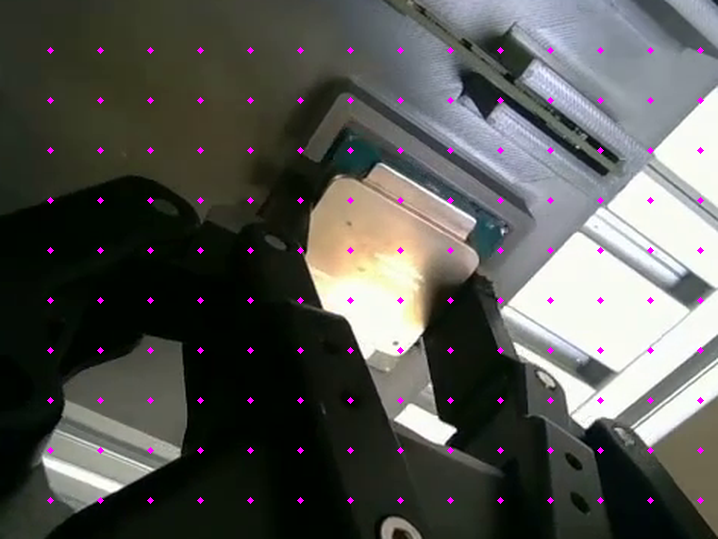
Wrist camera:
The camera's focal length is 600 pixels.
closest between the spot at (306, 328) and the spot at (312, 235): spot at (306, 328)
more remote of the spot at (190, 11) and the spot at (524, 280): spot at (524, 280)
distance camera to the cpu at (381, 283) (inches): 5.7
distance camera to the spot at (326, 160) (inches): 5.5
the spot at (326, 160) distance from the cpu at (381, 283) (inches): 1.3
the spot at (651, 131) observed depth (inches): 5.8
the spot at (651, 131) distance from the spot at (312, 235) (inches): 3.4
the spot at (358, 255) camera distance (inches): 5.6
